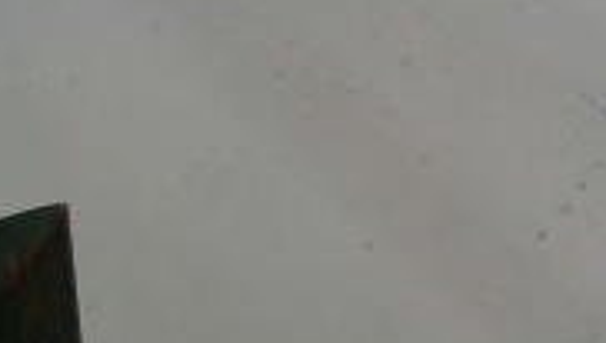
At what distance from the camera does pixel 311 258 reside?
28.3 cm

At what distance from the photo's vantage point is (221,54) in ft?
0.97

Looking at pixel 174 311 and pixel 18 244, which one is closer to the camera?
pixel 18 244

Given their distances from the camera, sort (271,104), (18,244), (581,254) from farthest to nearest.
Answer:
(271,104) > (581,254) > (18,244)

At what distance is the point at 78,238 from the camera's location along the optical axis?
0.974 feet

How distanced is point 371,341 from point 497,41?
0.415 feet

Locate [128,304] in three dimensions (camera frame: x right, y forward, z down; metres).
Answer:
(-0.070, 0.290, 0.054)

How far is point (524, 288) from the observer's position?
27.2 cm

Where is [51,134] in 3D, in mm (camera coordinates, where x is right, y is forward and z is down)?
(-105, 302, -15)

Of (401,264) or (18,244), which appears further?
(401,264)

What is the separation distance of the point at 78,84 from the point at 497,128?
0.17 metres

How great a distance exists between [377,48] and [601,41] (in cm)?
8.5

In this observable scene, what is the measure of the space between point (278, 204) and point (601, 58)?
5.38 inches

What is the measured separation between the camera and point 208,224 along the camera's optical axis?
11.42 inches

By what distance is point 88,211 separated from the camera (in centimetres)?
29.7

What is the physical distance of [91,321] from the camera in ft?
0.96

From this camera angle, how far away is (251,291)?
285 millimetres
